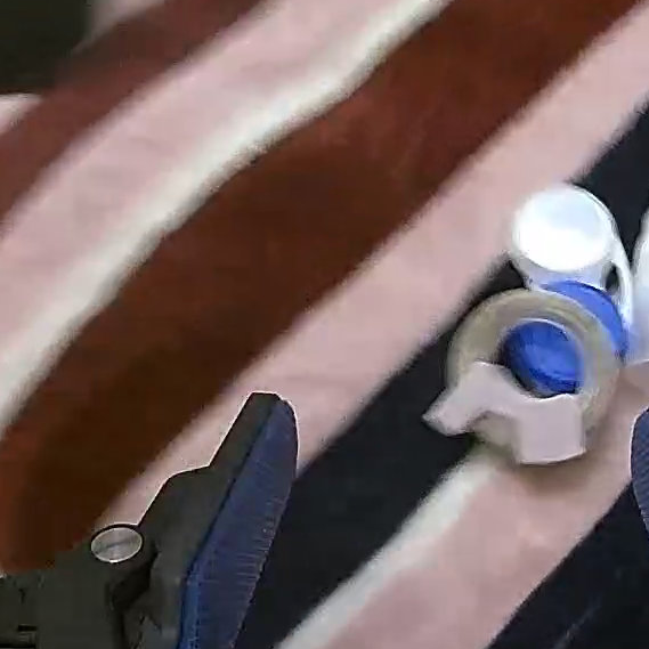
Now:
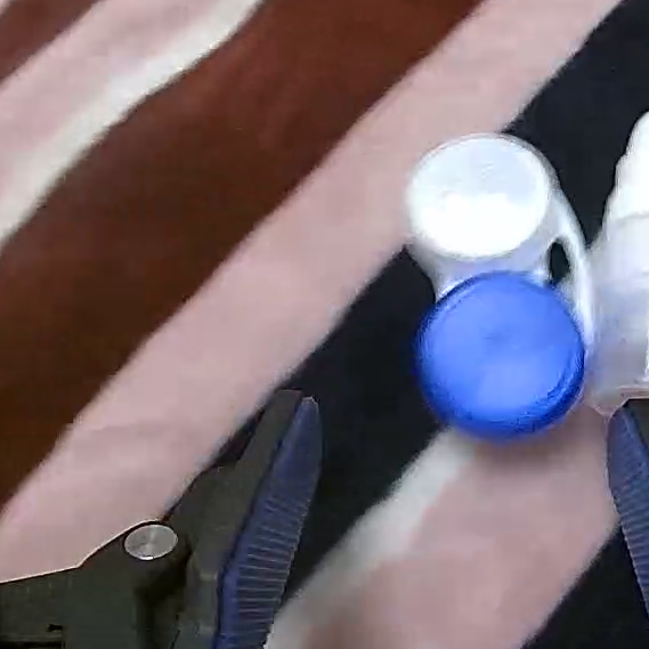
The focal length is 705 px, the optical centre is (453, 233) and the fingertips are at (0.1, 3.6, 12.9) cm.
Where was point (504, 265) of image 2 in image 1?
[577, 277]
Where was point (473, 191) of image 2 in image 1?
[559, 224]
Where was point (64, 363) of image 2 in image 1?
[230, 333]
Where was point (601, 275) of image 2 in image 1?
[635, 289]
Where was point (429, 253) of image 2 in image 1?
[525, 265]
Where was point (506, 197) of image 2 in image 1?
[582, 231]
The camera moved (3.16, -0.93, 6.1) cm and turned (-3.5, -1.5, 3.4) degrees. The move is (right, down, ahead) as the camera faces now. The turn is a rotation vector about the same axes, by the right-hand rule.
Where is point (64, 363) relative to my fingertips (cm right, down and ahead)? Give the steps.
In image 1: (230, 333)
Lens distortion: too large to triangulate
Estimated depth: about 14.7 cm
Right of the camera: about -9.2 cm
Down from the camera: about 3.1 cm
From the fingertips = (right, down, depth) - fingertips = (-9.2, 3.1, 14.7) - (0.1, 3.6, 12.9) = (-9.3, -0.5, 1.8) cm
If I closed now, would that point be between the fingertips? no
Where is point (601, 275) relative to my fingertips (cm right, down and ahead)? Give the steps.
In image 1: (635, 289)
Lens distortion: too large to triangulate
Estimated depth: about 12.4 cm
Right of the camera = (x - centre x) * depth / focal length = (601 - 453) * 12.4 / 705 = 2.6 cm
Down from the camera = (y - centre y) * depth / focal length = (275 - 233) * 12.4 / 705 = 0.7 cm
From the fingertips = (right, down, depth) - fingertips = (2.6, 0.7, 12.4) - (0.1, 3.6, 12.9) = (2.5, -2.9, -0.5) cm
If I closed now, would that point be between the fingertips? no
